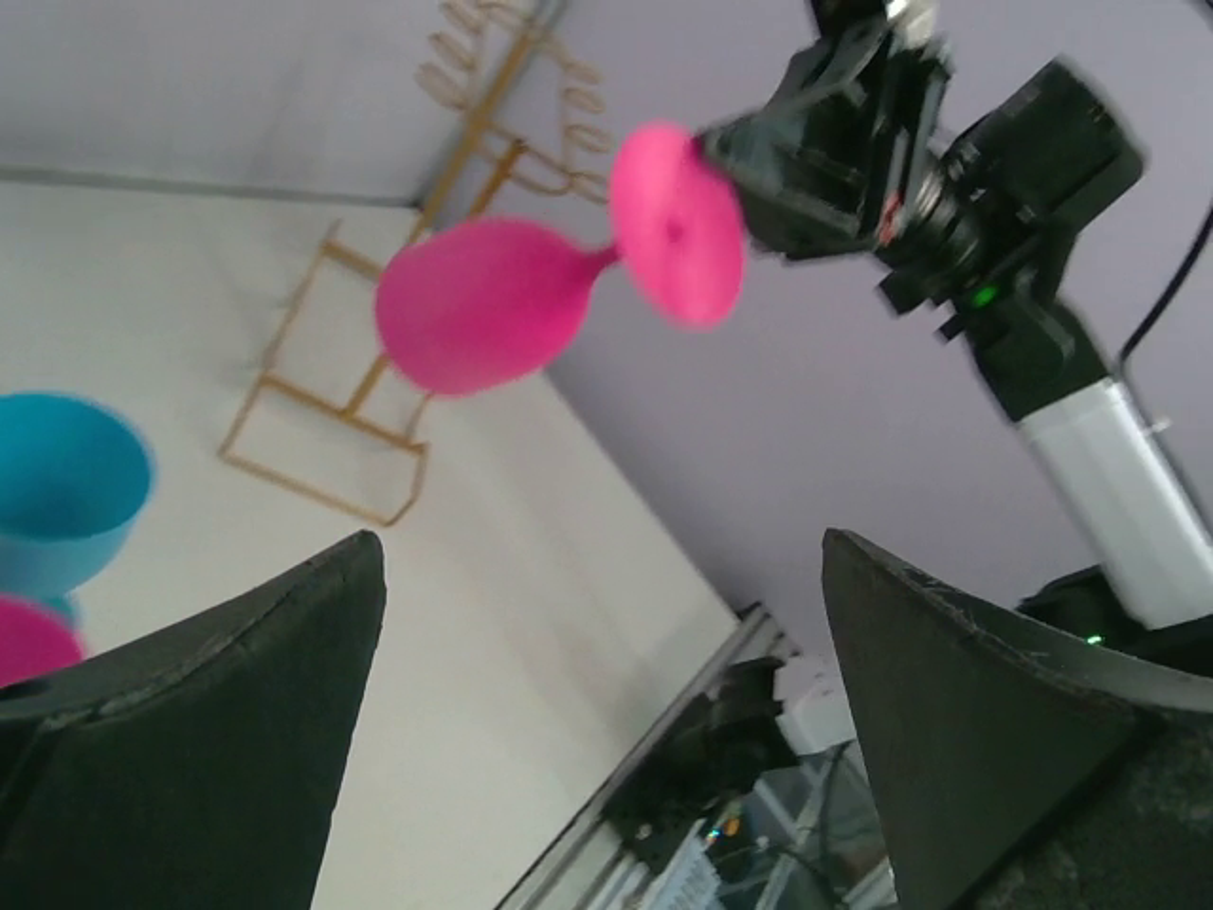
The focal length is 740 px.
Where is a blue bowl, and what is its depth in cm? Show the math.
Location: (78, 473)
Edges: (76, 397), (76, 586)
Size in the image = 586 - 397 = 189 px
Actual size ~ 9.2 cm
Distance = focal length * actual size / size in the image = 740 * 9.2 / 189 = 36.0 cm
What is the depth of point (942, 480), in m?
0.817
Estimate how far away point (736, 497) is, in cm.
93.8
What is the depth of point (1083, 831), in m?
0.068
